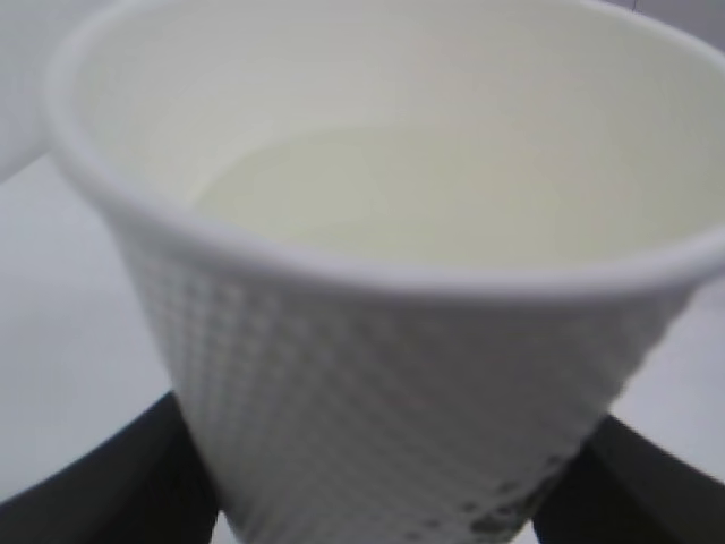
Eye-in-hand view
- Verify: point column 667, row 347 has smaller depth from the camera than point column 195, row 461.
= No
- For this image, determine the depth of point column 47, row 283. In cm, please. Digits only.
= 36.2
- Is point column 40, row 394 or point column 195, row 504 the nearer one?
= point column 195, row 504
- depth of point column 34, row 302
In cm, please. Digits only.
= 34.9
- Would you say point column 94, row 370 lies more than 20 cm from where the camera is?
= Yes
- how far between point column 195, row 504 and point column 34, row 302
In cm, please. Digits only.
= 30.8
